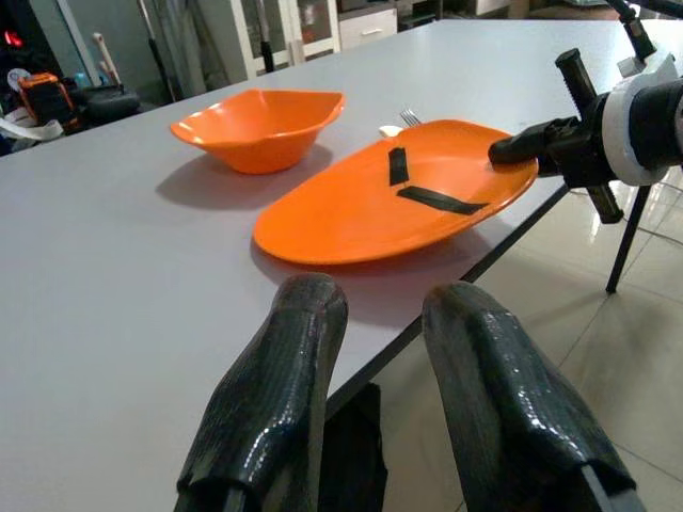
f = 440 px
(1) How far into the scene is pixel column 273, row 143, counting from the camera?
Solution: around 415 mm
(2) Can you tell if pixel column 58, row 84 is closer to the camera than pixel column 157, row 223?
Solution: no
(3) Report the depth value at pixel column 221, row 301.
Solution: around 296 mm
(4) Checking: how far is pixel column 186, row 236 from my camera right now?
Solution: around 376 mm
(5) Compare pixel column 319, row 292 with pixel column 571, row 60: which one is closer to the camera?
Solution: pixel column 319, row 292
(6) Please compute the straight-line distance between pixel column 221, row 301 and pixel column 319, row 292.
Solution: around 226 mm
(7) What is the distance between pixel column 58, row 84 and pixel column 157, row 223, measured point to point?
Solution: around 576 mm
